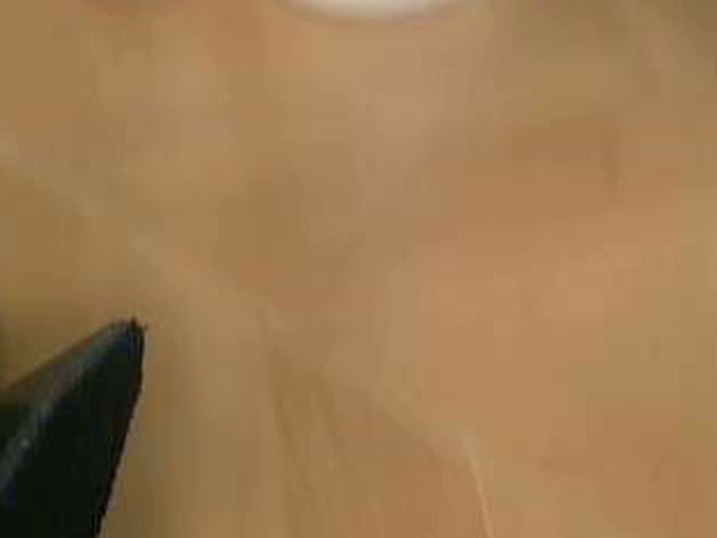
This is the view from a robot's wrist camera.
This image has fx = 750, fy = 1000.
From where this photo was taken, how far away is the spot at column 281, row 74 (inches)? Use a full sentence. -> From the lens, the spot at column 281, row 74 is about 30.7in away.
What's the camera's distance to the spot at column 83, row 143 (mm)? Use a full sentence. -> The z-distance from the camera to the spot at column 83, row 143 is 743mm.
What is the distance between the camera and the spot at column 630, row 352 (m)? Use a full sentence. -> The camera is separated from the spot at column 630, row 352 by 0.544m.
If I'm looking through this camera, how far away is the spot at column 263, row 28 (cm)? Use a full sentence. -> In camera coordinates, the spot at column 263, row 28 has a depth of 83.0cm.
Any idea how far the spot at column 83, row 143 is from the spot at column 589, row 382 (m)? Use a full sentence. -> Between the spot at column 83, row 143 and the spot at column 589, row 382, the distance is 0.509m.
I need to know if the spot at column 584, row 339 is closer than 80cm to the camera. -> Yes.
